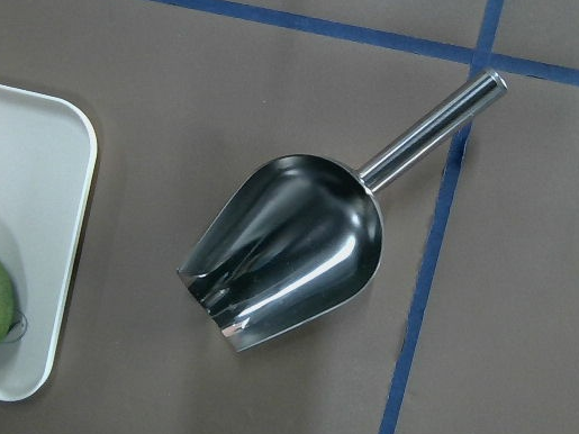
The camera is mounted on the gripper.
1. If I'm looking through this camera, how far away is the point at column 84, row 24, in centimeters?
Around 38 centimeters.
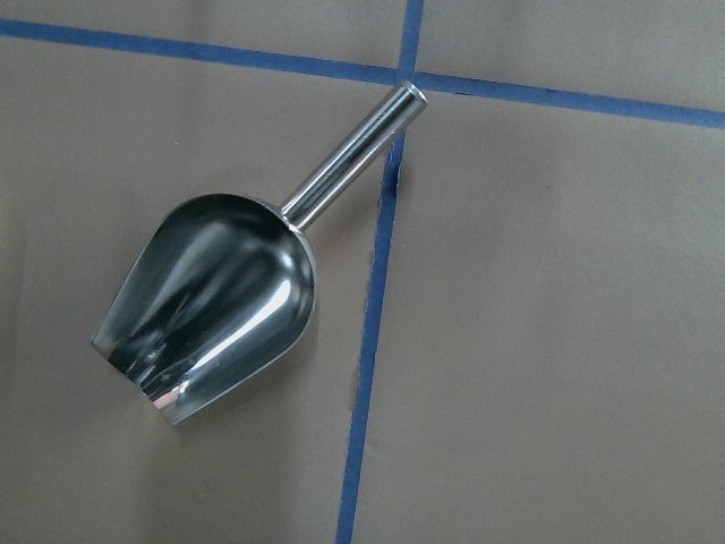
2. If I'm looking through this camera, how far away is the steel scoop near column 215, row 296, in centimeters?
Around 29 centimeters.
